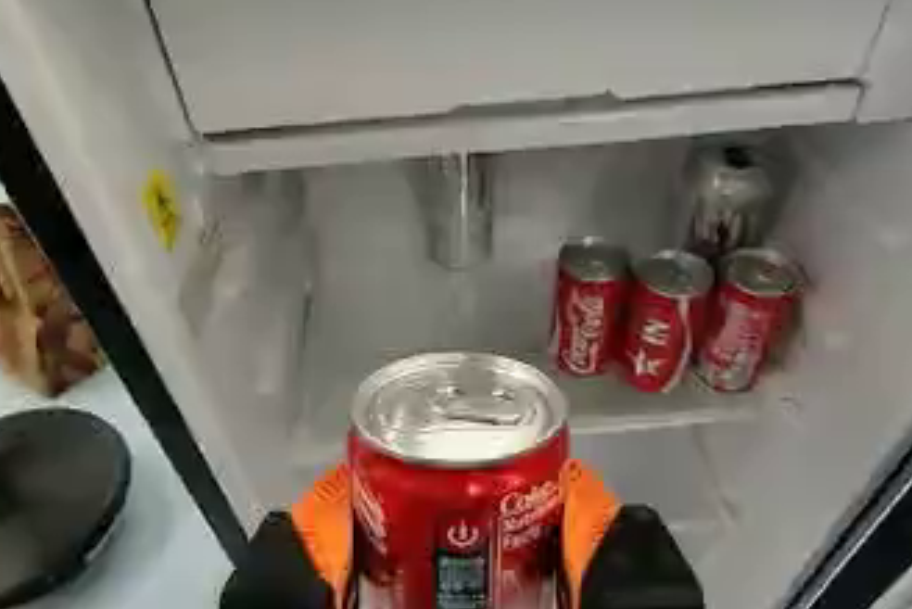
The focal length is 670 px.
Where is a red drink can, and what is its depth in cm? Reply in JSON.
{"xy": [663, 321], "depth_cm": 47.6}
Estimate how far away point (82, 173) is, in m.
0.243
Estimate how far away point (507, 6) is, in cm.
28.5
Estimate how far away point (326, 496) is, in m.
0.170
